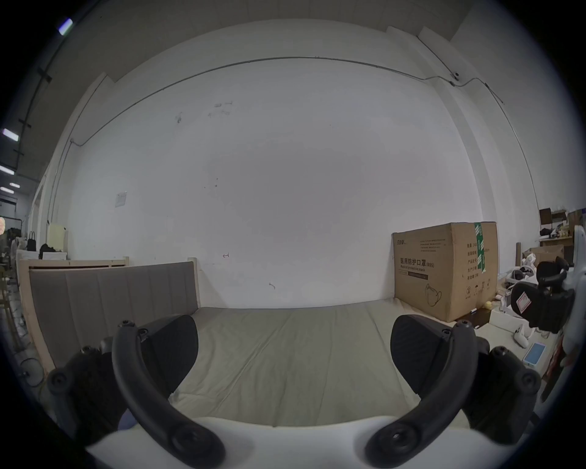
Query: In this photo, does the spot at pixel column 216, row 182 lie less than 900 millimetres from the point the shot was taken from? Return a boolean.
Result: False
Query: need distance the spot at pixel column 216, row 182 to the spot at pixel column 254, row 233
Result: 52.5 centimetres.
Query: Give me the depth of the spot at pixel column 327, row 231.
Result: 122.4 centimetres.
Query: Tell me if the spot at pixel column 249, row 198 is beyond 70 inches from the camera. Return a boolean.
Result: False
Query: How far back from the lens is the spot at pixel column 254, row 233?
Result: 122.6 centimetres.
